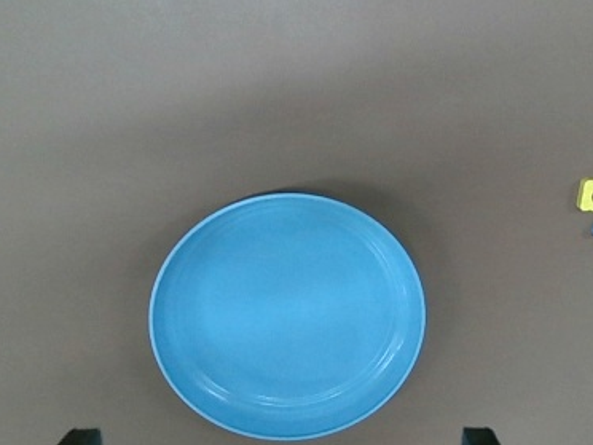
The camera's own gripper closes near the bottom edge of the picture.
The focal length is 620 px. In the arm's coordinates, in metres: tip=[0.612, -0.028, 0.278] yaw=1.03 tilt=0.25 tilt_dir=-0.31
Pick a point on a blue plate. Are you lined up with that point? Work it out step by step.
Blue plate: pixel (287, 302)
Going straight down, the gripper lands at: (282, 165)
Gap right in the image ≈ 0.000 m
Gap up in the image ≈ -0.103 m
Image right, in the arm's axes = (cos(yaw), sin(yaw)) = (cos(1.03), sin(1.03)) = (0.515, 0.857)
Image up, in the arm's axes = (-sin(yaw), cos(yaw)) = (-0.857, 0.515)
Move = gap right · image right + gap up · image up = 0.000 · (0.515, 0.857) + (-0.103) · (-0.857, 0.515) = (0.088, -0.053) m
Goal = tip + move = (0.612, -0.028) + (0.088, -0.053) = (0.700, -0.081) m
Length of the move = √(0.088² + (-0.053)²) = 0.103 m
Lined up (within 0.02 m)? 0.103 ≥ 0.02, so no
